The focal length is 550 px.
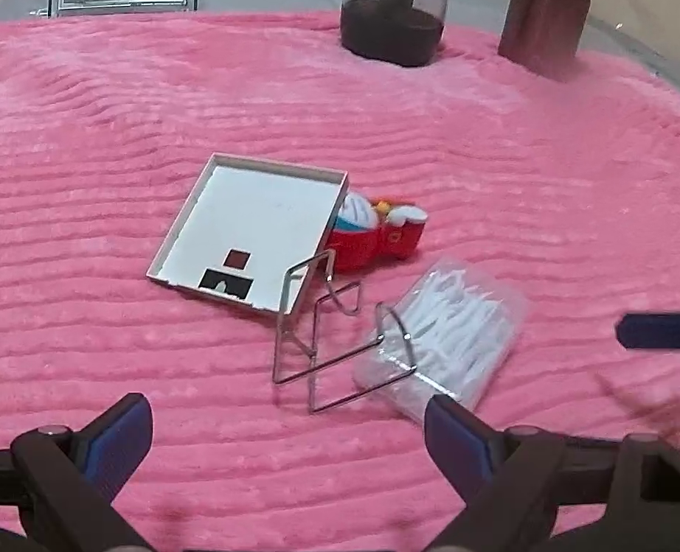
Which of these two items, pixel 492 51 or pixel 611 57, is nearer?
pixel 492 51

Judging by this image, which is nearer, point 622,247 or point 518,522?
point 518,522

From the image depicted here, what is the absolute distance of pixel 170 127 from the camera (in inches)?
15.33

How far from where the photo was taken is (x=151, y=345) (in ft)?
0.822

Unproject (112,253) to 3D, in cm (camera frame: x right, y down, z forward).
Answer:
(-12.9, -1.3, 29.4)

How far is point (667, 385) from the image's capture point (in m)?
0.283

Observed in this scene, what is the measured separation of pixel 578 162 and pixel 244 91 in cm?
31.9

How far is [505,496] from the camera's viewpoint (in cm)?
7.6

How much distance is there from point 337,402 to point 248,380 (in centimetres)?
4.2

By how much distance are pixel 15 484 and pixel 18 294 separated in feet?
0.703

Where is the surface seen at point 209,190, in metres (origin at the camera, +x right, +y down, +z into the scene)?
(-0.077, -0.051, 0.317)

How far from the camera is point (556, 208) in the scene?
409mm

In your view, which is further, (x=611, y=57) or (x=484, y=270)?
(x=611, y=57)

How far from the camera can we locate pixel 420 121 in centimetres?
46.0

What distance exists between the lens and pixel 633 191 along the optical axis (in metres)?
0.466

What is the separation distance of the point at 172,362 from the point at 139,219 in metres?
0.113

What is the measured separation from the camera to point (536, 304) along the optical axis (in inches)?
12.24
